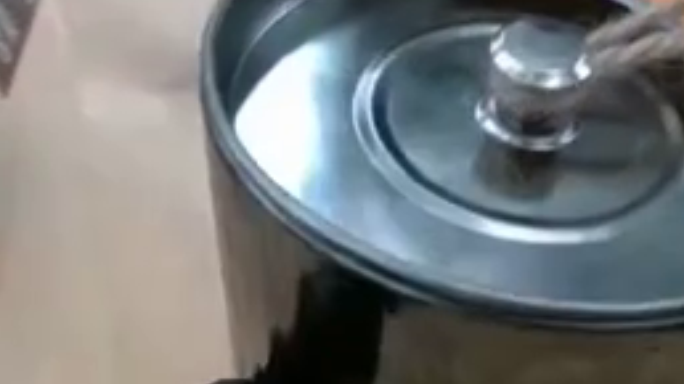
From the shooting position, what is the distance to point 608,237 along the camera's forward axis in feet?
0.27

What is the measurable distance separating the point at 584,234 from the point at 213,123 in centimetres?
3.8

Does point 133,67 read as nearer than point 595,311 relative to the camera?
No

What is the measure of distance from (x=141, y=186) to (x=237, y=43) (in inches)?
4.58

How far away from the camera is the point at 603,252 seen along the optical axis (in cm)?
8.0

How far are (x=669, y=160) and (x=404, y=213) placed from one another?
3.1 centimetres

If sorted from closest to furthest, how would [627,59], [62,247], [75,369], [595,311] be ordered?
1. [595,311]
2. [627,59]
3. [75,369]
4. [62,247]

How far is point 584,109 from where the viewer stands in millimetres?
95

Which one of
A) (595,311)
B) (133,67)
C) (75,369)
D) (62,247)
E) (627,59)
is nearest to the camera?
(595,311)

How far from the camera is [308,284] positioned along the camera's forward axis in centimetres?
8.3

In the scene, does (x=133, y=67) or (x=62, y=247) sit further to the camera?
(x=133, y=67)

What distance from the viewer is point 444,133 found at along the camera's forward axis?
0.09m

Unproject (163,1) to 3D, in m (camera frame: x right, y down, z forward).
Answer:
(-0.050, -0.055, 0.268)

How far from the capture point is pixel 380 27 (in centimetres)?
10.7

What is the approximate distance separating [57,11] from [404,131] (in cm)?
19.3

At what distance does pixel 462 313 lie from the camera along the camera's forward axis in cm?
7.4

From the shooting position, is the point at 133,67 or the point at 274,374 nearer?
the point at 274,374

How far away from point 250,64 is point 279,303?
28 millimetres

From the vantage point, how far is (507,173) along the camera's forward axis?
0.291ft

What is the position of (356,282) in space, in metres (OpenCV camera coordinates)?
(0.002, 0.008, 0.077)

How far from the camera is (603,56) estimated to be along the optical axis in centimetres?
9.5

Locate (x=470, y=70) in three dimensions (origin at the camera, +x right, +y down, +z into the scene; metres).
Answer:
(0.015, -0.014, 0.102)
